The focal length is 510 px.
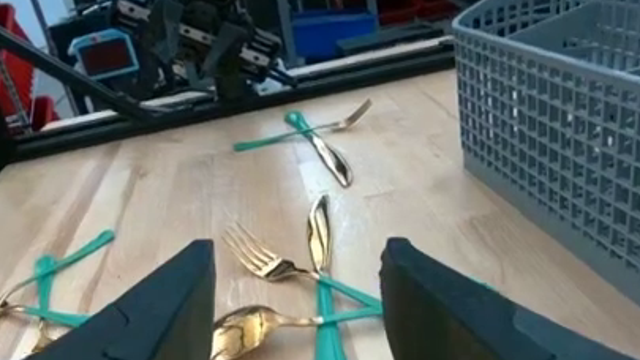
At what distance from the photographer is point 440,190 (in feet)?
1.54

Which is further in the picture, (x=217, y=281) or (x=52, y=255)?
(x=52, y=255)

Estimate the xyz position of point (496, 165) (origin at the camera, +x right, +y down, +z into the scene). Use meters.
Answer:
(0.140, -0.012, 0.434)

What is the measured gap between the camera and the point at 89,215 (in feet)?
1.72

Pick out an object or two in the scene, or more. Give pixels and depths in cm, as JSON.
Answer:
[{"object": "caddy", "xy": [626, 90], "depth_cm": 27.7}]

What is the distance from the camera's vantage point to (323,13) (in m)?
2.99

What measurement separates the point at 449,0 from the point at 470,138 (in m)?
3.15

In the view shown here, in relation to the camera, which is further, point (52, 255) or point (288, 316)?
point (52, 255)

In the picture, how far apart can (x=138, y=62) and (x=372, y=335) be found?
2.53m

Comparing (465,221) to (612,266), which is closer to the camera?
(612,266)

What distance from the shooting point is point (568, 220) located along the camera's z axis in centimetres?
36.0

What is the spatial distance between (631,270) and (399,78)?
485 millimetres

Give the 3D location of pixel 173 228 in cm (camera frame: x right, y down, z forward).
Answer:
(-14.1, 4.6, 47.4)

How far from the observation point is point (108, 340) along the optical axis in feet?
0.20

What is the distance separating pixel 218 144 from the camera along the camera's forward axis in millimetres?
650

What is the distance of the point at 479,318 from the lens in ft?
0.25

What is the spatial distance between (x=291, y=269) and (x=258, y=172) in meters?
0.19

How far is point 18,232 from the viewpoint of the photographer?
0.51 meters
